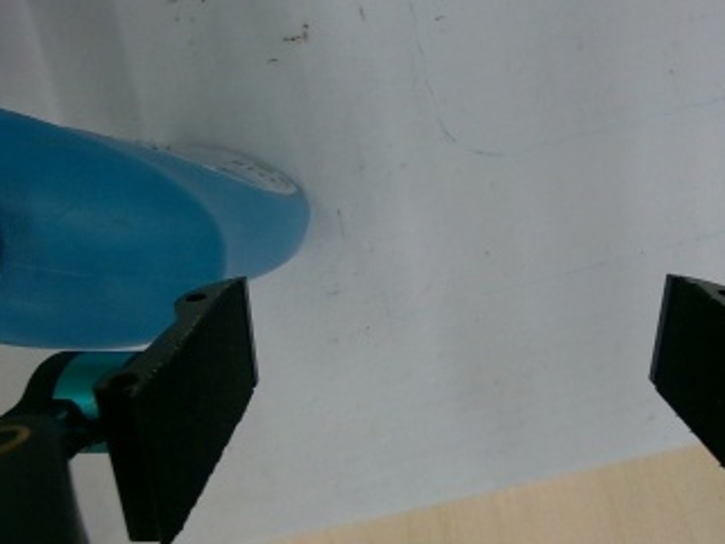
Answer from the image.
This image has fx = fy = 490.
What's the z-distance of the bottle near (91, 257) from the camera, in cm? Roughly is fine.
11 cm.
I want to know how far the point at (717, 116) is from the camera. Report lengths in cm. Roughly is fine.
25 cm.
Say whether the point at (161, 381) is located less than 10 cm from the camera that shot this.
Yes.
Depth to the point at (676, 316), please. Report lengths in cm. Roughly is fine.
9 cm.
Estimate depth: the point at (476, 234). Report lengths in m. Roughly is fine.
0.27 m.
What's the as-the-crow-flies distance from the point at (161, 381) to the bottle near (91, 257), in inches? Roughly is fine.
2 in.
